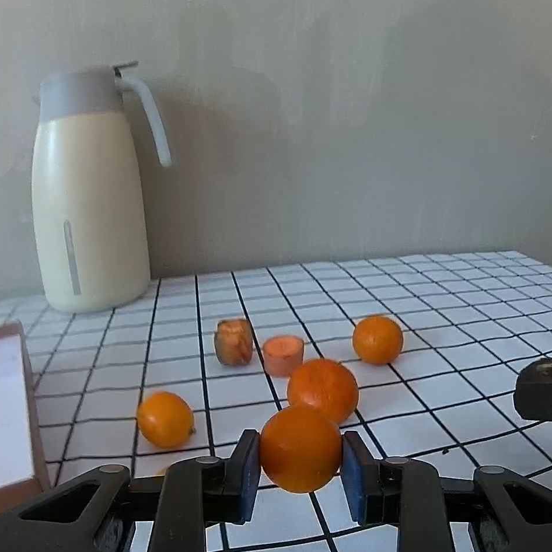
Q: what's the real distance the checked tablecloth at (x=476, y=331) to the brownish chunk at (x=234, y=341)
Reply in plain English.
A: The distance from the checked tablecloth to the brownish chunk is 225 mm.
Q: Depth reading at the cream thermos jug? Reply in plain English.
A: Along the camera's viewing axis, the cream thermos jug is 394 mm out.
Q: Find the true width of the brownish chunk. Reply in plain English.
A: The real width of the brownish chunk is roughly 30 mm.
